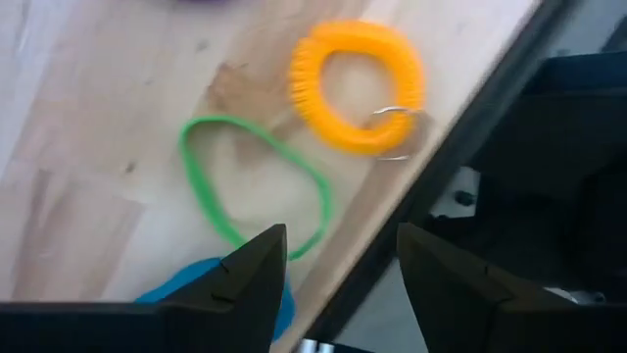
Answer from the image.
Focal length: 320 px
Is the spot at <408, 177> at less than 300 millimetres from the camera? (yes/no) Yes.
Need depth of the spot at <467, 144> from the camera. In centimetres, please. The spot at <467, 144> sits about 14.5 centimetres away.
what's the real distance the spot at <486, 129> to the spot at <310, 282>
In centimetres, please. Best guess: 10.9 centimetres.
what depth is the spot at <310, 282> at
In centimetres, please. Roughly 15.4 centimetres from the viewpoint.
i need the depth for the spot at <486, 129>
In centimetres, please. About 14.5 centimetres from the camera.
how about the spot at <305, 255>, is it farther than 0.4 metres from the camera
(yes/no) No.
